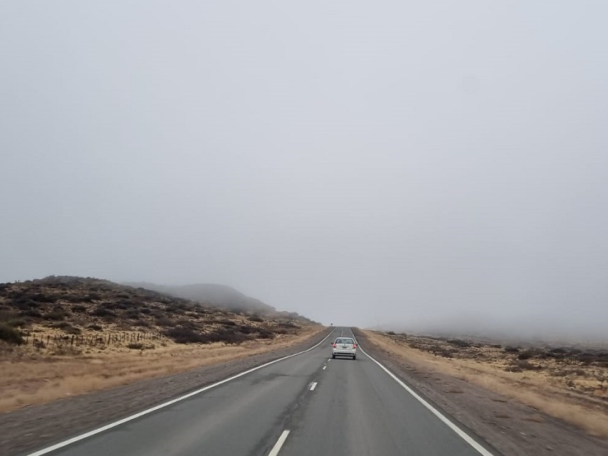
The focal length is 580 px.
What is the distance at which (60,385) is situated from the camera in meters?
17.7

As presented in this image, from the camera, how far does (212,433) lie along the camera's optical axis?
33.8 ft

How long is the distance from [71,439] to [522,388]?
18636mm

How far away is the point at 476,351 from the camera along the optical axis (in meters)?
63.4

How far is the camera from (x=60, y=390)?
1658 cm

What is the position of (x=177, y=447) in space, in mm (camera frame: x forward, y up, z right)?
(9016, -3387, -1948)

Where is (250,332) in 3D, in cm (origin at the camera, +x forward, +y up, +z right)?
(7167, -1296, -654)

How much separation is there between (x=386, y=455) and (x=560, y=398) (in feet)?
44.4

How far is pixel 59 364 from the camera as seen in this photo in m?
25.3

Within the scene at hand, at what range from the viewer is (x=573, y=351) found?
6198 centimetres

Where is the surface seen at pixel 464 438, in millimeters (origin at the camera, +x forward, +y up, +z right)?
(10489, -3862, 2951)

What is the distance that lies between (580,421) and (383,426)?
216 inches

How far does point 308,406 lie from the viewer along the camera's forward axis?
1445cm

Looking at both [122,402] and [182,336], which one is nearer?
[122,402]

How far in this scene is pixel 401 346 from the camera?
6312cm

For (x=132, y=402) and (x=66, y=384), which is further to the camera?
(x=66, y=384)

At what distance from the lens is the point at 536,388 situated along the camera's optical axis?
77.0 feet

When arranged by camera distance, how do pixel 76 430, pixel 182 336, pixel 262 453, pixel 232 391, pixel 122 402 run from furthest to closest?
pixel 182 336
pixel 232 391
pixel 122 402
pixel 76 430
pixel 262 453

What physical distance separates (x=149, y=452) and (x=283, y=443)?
2.15 m

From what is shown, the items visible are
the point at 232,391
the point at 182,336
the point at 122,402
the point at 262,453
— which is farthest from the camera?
the point at 182,336

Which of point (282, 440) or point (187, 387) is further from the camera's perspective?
point (187, 387)

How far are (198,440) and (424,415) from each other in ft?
19.8

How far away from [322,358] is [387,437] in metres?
27.6
